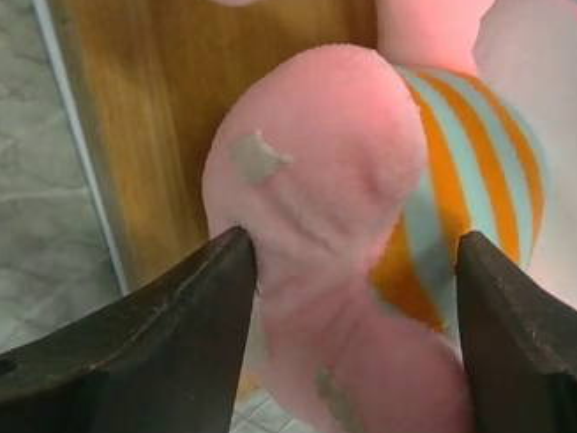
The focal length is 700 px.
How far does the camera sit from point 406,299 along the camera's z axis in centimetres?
13.8

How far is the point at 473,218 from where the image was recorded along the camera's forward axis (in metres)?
0.145

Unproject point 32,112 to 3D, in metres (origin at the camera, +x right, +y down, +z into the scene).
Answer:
(-0.060, -0.025, 0.171)

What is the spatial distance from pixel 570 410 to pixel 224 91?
5.88 inches

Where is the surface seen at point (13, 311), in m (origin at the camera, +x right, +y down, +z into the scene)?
(-0.067, 0.023, 0.183)

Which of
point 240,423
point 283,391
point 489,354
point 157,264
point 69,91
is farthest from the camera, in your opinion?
point 240,423

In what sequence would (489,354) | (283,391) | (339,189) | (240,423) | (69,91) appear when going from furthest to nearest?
(240,423), (69,91), (283,391), (339,189), (489,354)

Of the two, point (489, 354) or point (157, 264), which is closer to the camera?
point (489, 354)

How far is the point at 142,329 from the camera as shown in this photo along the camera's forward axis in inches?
3.72

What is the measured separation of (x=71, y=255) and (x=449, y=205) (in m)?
0.102

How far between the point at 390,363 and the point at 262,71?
0.103m

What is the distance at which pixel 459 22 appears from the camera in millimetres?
166

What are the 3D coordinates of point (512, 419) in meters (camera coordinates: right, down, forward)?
(0.028, 0.025, 0.086)

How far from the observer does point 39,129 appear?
0.174 metres

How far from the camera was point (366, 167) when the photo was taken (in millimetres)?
124

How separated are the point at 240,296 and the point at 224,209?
0.065 ft

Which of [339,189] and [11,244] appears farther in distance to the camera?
[11,244]

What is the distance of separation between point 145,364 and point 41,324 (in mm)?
114

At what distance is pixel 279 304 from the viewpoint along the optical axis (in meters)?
0.142

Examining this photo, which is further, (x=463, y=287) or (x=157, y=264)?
(x=157, y=264)

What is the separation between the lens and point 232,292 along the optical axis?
0.426ft

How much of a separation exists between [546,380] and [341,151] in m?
0.065

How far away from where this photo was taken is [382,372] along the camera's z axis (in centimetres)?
12.9
